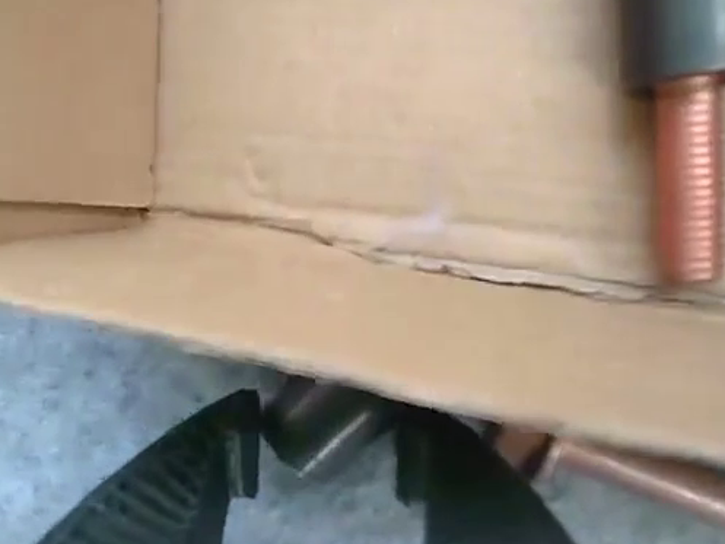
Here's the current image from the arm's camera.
**the depth at the sleeved bolt at column 309, row 422?
(A) 11.2 centimetres
(B) 6.4 centimetres
(C) 3.6 centimetres
(D) 19.8 centimetres**
A

**Looking at this photo, what's the depth of the surface at column 193, row 54?
(A) 37.3 centimetres
(B) 22.0 centimetres
(C) 13.0 centimetres
(D) 63.2 centimetres**
C

**Identify the one closer to the camera: the surface at column 165, row 378 or the surface at column 693, row 260.
(A) the surface at column 165, row 378
(B) the surface at column 693, row 260**
B

**depth from camera for the surface at column 222, row 158
(A) 2.4 centimetres
(B) 13.0 centimetres
(C) 4.2 centimetres
(D) 7.4 centimetres**
B

**Camera distance of the surface at column 356, row 137?
(A) 12.3 centimetres
(B) 26.5 centimetres**
A

